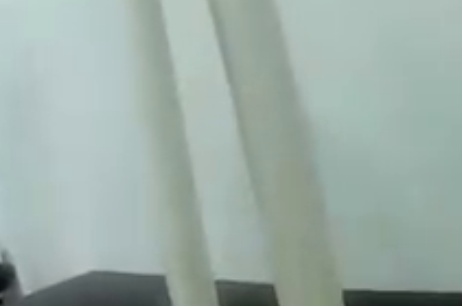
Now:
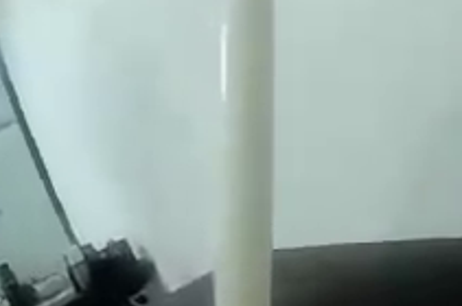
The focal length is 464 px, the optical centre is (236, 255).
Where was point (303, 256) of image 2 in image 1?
[133, 284]
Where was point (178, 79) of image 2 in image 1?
[54, 92]
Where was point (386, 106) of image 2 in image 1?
[222, 148]
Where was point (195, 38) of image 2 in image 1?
[74, 54]
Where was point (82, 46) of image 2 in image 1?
out of view
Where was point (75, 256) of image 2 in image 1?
out of view
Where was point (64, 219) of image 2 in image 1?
out of view
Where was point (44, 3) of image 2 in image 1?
out of view
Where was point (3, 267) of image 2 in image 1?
out of view
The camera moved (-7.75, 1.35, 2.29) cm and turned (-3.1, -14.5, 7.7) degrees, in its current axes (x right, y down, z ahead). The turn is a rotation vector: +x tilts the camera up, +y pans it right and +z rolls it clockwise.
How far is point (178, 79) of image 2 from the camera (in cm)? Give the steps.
In image 1: (54, 92)
Lens distortion: too large to triangulate
Depth by eye ~ 90.0 cm
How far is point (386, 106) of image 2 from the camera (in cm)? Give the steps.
In image 1: (222, 148)
Lens distortion: too large to triangulate
Depth by eye ~ 51.6 cm
